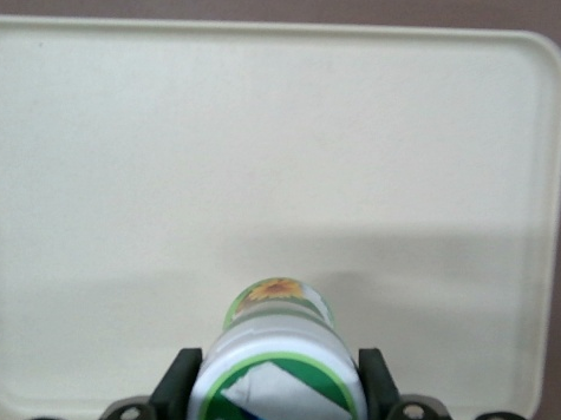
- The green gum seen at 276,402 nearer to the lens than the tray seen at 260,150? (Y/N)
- Y
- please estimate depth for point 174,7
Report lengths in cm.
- About 28.5 cm.
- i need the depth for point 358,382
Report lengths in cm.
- It's about 13.1 cm away.
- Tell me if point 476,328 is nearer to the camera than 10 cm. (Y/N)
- N
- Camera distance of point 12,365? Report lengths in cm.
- Estimated at 32.0 cm.
